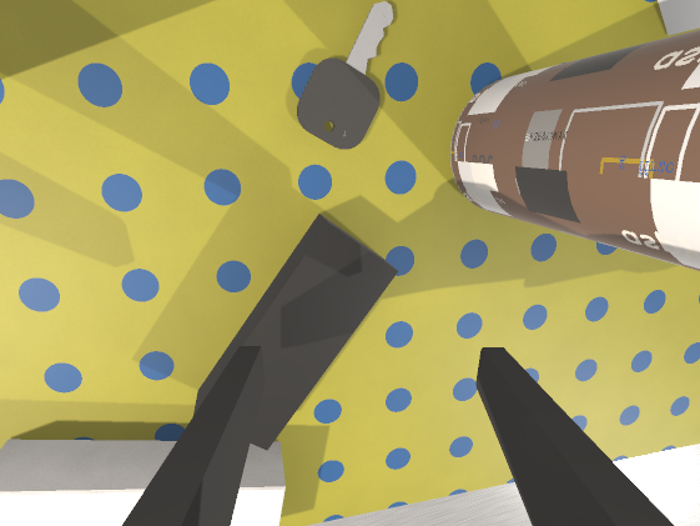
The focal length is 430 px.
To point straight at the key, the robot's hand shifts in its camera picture up.
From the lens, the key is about 156 mm away.
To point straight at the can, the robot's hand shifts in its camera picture up.
